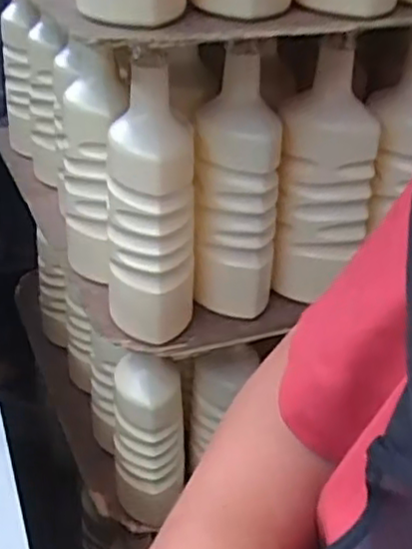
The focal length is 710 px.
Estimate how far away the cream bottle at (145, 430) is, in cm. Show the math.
Edges: (149, 355), (148, 527)
True size ≈ 18.2 cm
Size in the image = √((149 − 148)² + (527 − 355)²) = 172 px
Distance = focal length × true size ÷ size in the image = 710 × 18.2 ÷ 172 = 75.1 cm
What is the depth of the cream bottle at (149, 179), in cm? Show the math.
Edges: (151, 50), (149, 344)
True size ≈ 23.4 cm
Size in the image = √((151 − 149)² + (344 − 50)²) = 294 px
Distance = focal length × true size ÷ size in the image = 710 × 23.4 ÷ 294 = 56.5 cm
